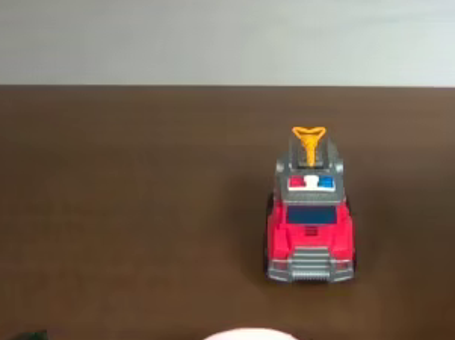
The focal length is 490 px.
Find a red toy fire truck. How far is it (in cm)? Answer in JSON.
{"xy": [310, 248], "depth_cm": 32.4}
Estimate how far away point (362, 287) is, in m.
0.340
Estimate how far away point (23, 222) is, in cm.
40.0
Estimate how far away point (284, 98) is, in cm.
59.6
